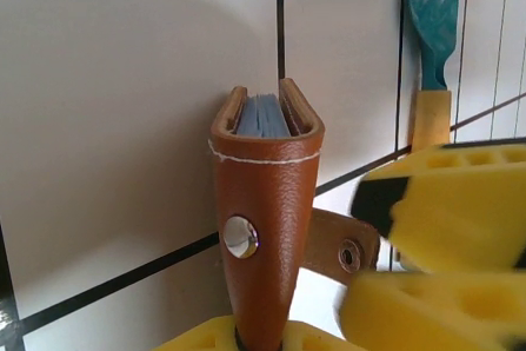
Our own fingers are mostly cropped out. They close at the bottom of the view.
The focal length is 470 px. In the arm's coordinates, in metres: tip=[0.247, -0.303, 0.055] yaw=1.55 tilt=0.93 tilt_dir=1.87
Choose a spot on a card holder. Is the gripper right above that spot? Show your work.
Card holder: pixel (263, 194)
Spot straight below the gripper: (122, 283)
Error right in the picture ≈ -0.015 m (measured parallel to the ground, though from here the point appears right of the landing spot)
Error up in the picture ≈ 0.037 m
Picture right, in the arm's axes = (cos(yaw), sin(yaw)) = (cos(1.55), sin(1.55)) = (0.021, 1.000)
Picture up, in the arm's axes = (-sin(yaw), cos(yaw)) = (-1.000, 0.021)
Move = error right × picture right + error up × picture up = -0.015 × (0.021, 1.000) + 0.037 × (-1.000, 0.021) = (-0.037, -0.014) m
Target = tip + move = (0.247, -0.303) + (-0.037, -0.014) = (0.210, -0.317) m
Distance to move = √((-0.037)² + (-0.014)²) = 0.040 m
Lined up (within 0.02 m)? 0.040 ≥ 0.02, so no
